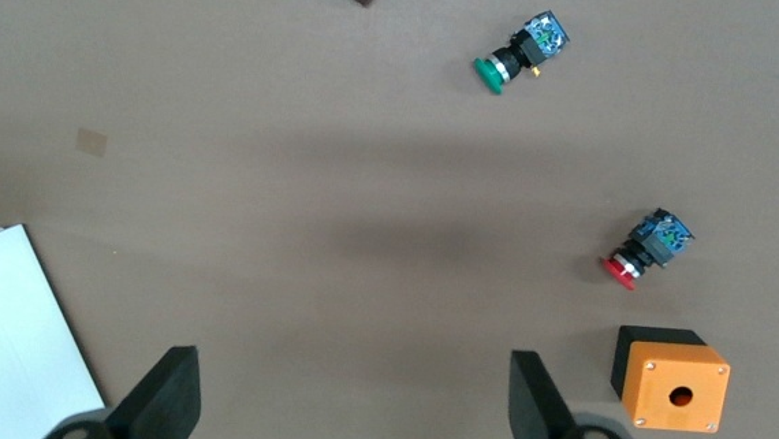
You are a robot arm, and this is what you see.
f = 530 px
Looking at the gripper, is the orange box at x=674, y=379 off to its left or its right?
right
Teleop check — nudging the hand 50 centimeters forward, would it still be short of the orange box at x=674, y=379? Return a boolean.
false
